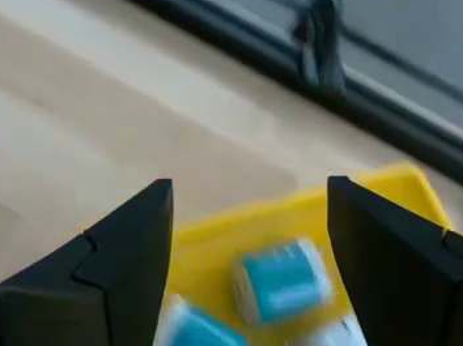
am I lined up on the yellow tray near (263, 223) to within 2.7 centimetres
Return a boolean. False
How far forward must the end effector still travel before its fingertips draw level with the yellow tray near (263, 223)? Roughly is fine. About 8 centimetres along the axis.
